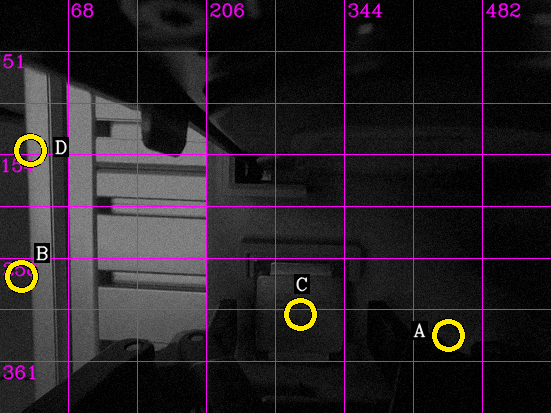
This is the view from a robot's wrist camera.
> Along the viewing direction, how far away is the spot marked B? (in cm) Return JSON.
{"result_cm": 101}
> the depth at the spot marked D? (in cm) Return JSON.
{"result_cm": 17}
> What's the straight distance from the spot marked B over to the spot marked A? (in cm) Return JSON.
{"result_cm": 120}
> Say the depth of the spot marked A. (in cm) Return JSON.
{"result_cm": 17}
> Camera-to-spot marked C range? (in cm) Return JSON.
{"result_cm": 16}
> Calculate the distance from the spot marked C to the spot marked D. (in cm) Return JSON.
{"result_cm": 16}
